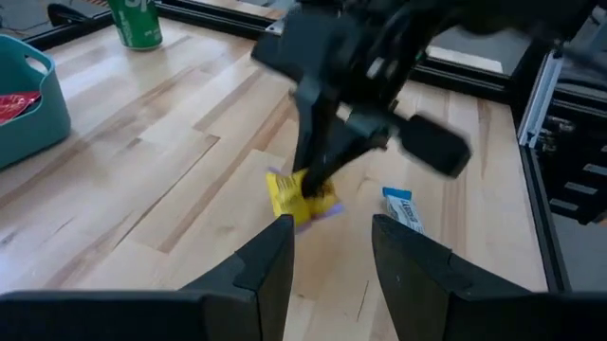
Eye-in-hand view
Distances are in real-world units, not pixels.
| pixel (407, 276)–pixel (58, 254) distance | 29.1 centimeters |
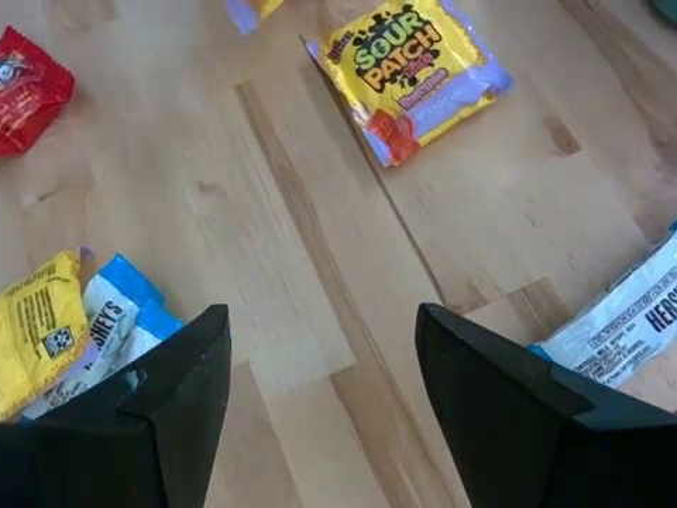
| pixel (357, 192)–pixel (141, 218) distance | 10.9 centimeters |
